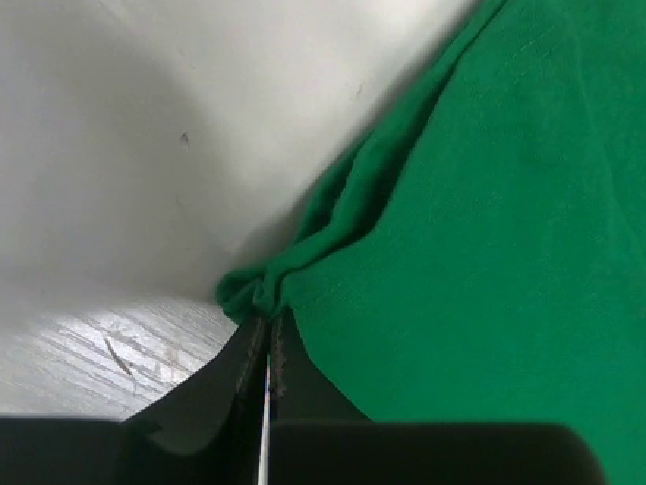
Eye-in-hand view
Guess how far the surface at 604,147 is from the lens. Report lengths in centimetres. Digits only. 18.6
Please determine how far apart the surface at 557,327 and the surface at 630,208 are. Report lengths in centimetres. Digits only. 4.9
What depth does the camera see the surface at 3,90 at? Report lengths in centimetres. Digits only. 10.4
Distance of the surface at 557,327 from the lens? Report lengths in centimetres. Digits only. 21.8
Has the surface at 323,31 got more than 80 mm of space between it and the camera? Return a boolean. true
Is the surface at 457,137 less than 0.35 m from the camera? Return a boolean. true
